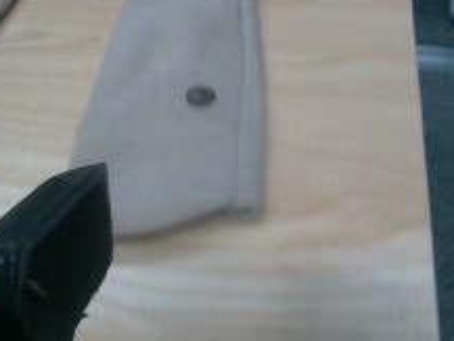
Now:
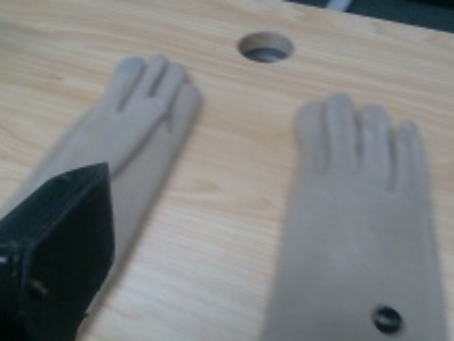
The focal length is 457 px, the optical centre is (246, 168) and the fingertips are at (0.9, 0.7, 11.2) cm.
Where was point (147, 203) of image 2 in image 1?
out of view
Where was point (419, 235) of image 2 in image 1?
[240, 31]
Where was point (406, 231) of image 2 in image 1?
[228, 30]
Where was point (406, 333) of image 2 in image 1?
[218, 103]
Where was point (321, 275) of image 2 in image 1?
[139, 77]
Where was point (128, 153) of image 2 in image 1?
out of view
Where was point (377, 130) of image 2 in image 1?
out of view
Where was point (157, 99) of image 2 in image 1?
out of view
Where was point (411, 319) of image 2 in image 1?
[224, 92]
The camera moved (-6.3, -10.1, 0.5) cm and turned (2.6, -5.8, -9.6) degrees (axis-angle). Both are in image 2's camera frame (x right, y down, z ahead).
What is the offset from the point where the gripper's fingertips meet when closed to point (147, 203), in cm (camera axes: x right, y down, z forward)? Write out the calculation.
Match in image 1: out of view, so can't triangulate
Estimated depth ~ 27.8 cm
Right of the camera = (x - centre x) * depth / focal length = (147 - 246) * 27.8 / 457 = -6.0 cm
Down from the camera = (y - centre y) * depth / focal length = (203 - 168) * 27.8 / 457 = 2.1 cm
Offset = (right, down, depth) - fingertips = (-6.0, 2.1, 27.8) - (0.9, 0.7, 11.2) = (-6.9, 1.4, 16.6) cm
Between the fingers? no
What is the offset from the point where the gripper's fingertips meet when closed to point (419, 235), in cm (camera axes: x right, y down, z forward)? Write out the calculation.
Match in image 1: (240, 31)
Lens distortion: small
Corrected for the turn = (240, 31) rotated by (-2.6, 5.8, 9.6) degrees = (307, 57)
Disparity in y = 57 - 235 = -178 px
Pixels from centre = 57 - 168 = -111 px
Depth = (focal length * move down - pixels from centre * move ahead) / disparity = (457 * (-10.1) - (-111) * 0.5) / (-178) = (-4615.7 - (-55.5)) / (-178) = -4560.2 / (-178) = 25.6 cm
Right of the camera = (x - centre x) * depth / focal length = (419 - 246) * 25.6 / 457 = 9.7 cm
Down from the camera = (y - centre y) * depth / focal length = (235 - 168) * 25.6 / 457 = 3.8 cm
Offset = (right, down, depth) - fingertips = (9.7, 3.8, 25.6) - (0.9, 0.7, 11.2) = (8.8, 3.1, 14.4) cm
Between the fingers? no
